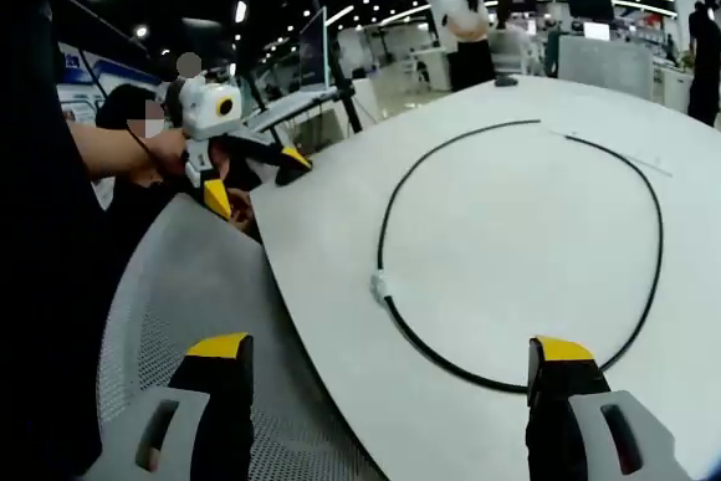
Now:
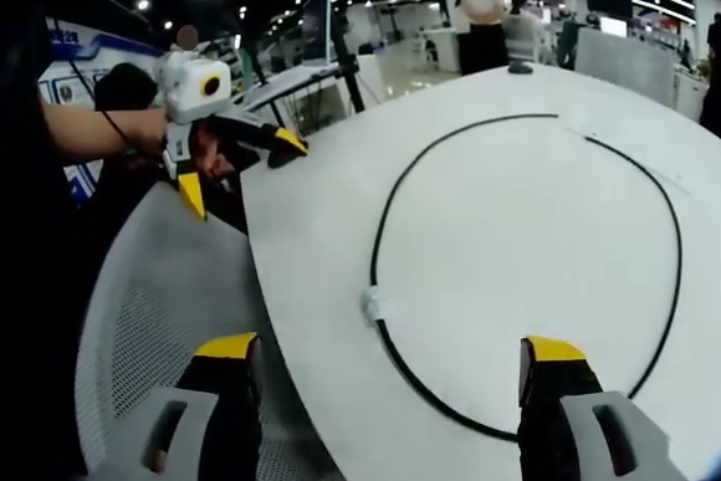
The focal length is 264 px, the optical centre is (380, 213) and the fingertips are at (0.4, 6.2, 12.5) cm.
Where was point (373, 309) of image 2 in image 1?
[381, 288]
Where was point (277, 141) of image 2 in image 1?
[284, 157]
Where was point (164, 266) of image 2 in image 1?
[185, 270]
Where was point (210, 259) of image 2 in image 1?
[228, 264]
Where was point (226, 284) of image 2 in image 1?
[246, 286]
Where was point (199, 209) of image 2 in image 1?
[226, 209]
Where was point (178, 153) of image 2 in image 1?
[200, 164]
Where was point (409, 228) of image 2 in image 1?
[410, 230]
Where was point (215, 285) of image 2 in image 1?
[235, 287]
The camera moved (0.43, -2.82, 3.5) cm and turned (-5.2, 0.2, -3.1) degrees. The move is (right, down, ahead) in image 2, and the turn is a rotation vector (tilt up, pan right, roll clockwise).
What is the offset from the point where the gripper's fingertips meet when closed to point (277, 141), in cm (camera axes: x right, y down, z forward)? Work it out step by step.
Match in image 1: (284, 157)
Lens distortion: too large to triangulate
Depth ≈ 30.3 cm
Right of the camera ≈ -12.9 cm
Down from the camera ≈ -9.0 cm
Offset = (right, down, depth) − fingertips = (-12.9, -9.0, 30.3) − (0.4, 6.2, 12.5) = (-13.3, -15.2, 17.8) cm
Between the fingers? no
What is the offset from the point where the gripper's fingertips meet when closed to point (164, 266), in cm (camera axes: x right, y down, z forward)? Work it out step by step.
Match in image 1: (185, 270)
Lens distortion: too large to triangulate
Depth ≈ 20.9 cm
Right of the camera ≈ -23.3 cm
Down from the camera ≈ 5.8 cm
Offset = (right, down, depth) − fingertips = (-23.3, 5.8, 20.9) − (0.4, 6.2, 12.5) = (-23.7, -0.4, 8.4) cm
Between the fingers? no
